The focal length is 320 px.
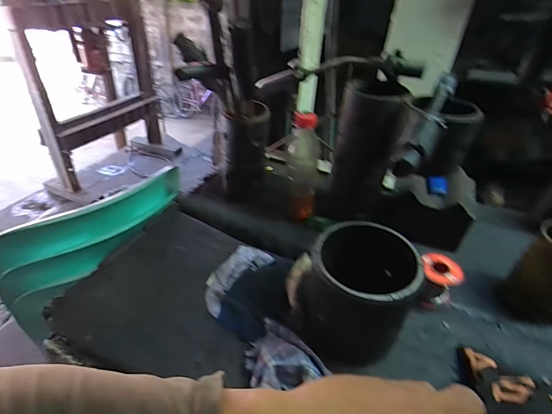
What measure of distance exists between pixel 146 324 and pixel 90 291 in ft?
0.33

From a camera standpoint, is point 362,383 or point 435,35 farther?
point 435,35

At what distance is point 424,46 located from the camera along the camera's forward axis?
675 mm

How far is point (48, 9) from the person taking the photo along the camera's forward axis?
193.8 centimetres

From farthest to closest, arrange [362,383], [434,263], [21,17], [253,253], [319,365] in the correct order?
[21,17]
[253,253]
[434,263]
[319,365]
[362,383]

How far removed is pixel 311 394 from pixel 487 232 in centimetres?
64.2

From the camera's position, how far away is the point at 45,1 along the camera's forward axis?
75.79 inches

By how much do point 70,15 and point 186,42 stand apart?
228.9cm

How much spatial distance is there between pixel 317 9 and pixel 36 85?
234.3cm

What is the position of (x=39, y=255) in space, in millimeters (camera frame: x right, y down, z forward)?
(-383, 79, 488)

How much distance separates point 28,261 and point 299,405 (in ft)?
1.70

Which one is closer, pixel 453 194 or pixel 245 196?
pixel 453 194

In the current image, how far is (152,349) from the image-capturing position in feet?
1.30

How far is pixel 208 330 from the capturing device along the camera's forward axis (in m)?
0.42

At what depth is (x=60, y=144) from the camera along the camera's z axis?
2300mm

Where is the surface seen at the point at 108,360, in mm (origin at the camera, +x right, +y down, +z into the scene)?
(-204, 187, 376)

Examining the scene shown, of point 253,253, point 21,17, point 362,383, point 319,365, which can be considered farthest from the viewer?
point 21,17

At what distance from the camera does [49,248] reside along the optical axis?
48.9 cm

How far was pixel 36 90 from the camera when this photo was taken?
2.10 meters

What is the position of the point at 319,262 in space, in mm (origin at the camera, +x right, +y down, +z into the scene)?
(45, 59, 350)

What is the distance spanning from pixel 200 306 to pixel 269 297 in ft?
0.32

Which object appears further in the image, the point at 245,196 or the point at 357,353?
the point at 245,196

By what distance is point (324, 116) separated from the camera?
69.4 cm
